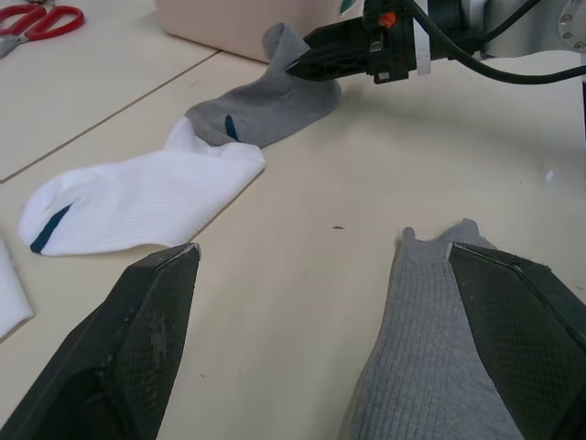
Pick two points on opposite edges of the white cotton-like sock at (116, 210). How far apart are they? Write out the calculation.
Physical size ≈ 15.8 cm
Endpoints: (33, 250), (254, 146)
Apparent size = √((254 - 33)² + (250 - 146)²) = 244 px
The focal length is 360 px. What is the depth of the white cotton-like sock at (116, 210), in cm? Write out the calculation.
Depth = focal length × physical size / apparent size = 360 × 15.8 / 244 = 23.3 cm
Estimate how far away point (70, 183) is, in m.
0.240
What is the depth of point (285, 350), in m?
0.181
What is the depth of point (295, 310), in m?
0.197
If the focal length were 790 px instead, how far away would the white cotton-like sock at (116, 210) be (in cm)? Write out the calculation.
Depth = focal length × physical size / apparent size = 790 × 15.8 / 244 = 51.2 cm
